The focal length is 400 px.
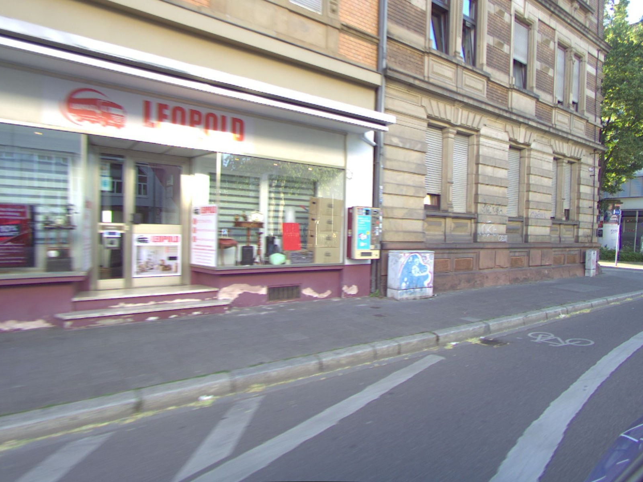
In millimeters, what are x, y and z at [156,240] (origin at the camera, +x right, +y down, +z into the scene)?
(-2819, -6, 6760)

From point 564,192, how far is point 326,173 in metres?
10.0

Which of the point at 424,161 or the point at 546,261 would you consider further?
the point at 546,261

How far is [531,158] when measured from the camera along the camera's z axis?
12528mm

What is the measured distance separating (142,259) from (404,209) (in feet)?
18.3

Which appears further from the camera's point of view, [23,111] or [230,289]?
[230,289]

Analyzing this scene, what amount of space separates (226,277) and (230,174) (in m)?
2.06

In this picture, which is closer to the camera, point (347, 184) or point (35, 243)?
point (35, 243)

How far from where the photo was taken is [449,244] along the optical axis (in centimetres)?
1000

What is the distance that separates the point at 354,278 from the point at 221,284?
2.84 m

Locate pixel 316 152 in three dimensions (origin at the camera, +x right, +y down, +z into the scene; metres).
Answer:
(-0.09, -1.63, 7.58)

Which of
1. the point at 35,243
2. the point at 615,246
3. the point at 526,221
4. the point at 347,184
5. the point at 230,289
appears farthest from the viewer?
the point at 615,246

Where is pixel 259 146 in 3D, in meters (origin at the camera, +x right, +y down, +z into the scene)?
(-1.09, -1.58, 6.90)

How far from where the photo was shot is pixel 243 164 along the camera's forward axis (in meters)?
7.58

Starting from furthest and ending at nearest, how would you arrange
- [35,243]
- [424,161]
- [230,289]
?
[424,161], [230,289], [35,243]

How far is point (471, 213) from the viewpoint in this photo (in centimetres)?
1069

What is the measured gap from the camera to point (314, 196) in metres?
7.95

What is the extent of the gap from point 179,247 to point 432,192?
21.2 ft

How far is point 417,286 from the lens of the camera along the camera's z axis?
8642 mm

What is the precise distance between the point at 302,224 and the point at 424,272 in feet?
9.34

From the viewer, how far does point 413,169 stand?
9.27 meters

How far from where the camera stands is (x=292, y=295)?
7943 millimetres

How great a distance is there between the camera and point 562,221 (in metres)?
14.1
